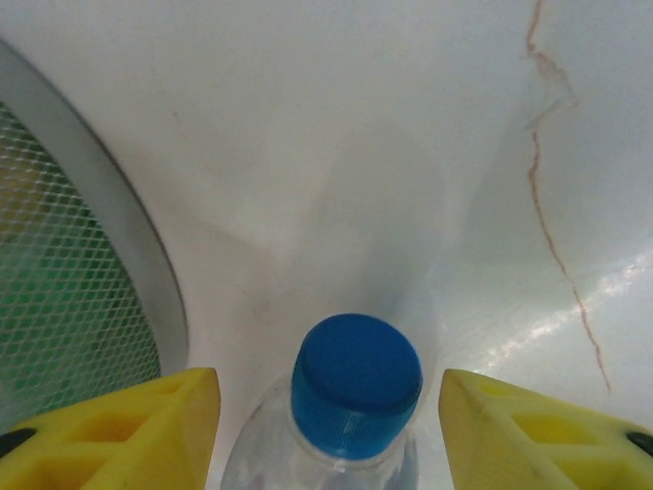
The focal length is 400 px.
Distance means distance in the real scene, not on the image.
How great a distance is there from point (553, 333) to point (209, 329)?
0.393 ft

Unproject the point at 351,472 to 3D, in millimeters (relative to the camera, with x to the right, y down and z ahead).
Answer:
(7, 56, 97)

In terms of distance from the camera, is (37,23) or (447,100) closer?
(447,100)

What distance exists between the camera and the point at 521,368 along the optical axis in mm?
107

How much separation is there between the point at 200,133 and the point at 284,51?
0.036m

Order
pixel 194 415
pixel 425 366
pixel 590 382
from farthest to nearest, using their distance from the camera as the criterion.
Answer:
1. pixel 425 366
2. pixel 590 382
3. pixel 194 415

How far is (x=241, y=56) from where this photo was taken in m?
0.096

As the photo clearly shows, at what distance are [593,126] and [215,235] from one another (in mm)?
104

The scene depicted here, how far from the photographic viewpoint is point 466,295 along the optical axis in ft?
0.339

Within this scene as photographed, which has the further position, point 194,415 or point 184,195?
point 184,195

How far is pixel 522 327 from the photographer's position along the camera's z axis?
0.331 feet

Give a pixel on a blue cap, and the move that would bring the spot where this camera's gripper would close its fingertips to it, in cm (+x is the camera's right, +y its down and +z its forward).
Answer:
(357, 383), offset (0.6, -0.4, -0.7)

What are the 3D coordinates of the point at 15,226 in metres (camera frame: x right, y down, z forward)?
(-0.083, -0.005, 0.107)

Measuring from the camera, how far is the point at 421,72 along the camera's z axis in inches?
3.22

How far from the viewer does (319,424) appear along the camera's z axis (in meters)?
0.089

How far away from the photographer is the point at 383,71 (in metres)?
0.085

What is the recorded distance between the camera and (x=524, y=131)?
0.079 m

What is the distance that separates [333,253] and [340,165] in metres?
0.027
